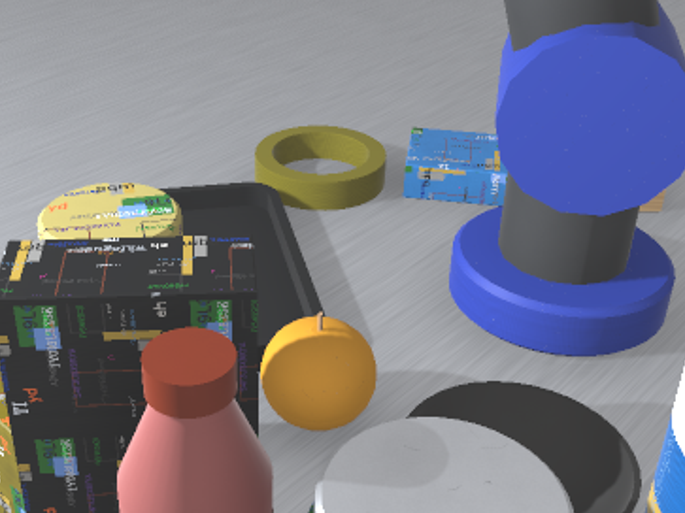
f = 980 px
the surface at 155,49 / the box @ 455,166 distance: 42.4 cm
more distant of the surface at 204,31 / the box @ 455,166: the surface at 204,31
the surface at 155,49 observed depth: 102.2 cm
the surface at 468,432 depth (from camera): 33.0 cm
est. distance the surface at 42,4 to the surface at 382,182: 59.5 cm
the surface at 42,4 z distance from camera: 114.4 cm
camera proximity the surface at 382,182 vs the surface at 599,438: the surface at 599,438
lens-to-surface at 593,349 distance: 58.6 cm
